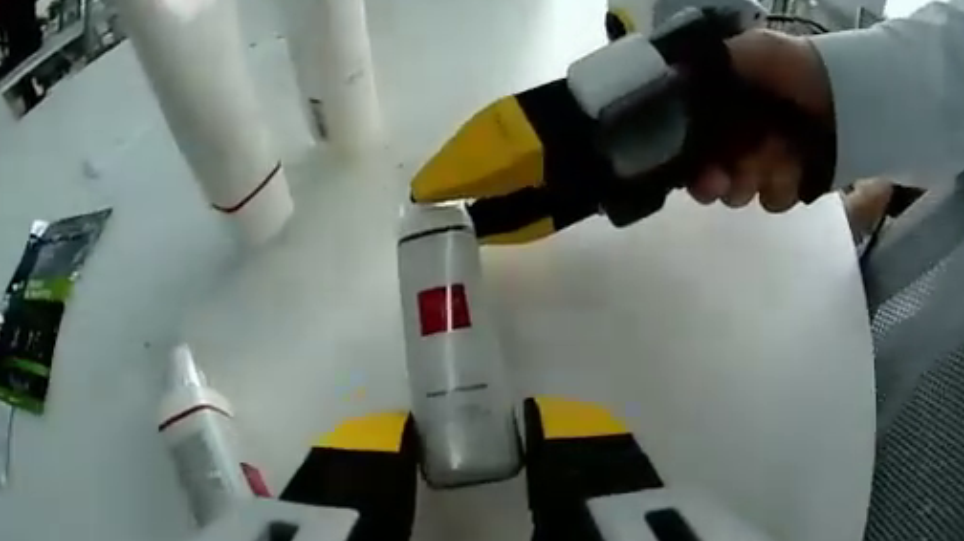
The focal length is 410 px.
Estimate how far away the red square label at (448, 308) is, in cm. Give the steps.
Physical size ≈ 1.4 cm
Edge pixels: (418, 313), (468, 306)
Size in pixels = √((468 − 418)² + (313 − 306)²) = 50 px
Depth = focal length × physical size ÷ size in pixels = 410 × 1.4 ÷ 50 = 11.5 cm
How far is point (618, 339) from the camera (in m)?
0.157
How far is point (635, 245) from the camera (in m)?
0.192
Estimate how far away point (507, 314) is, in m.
0.167
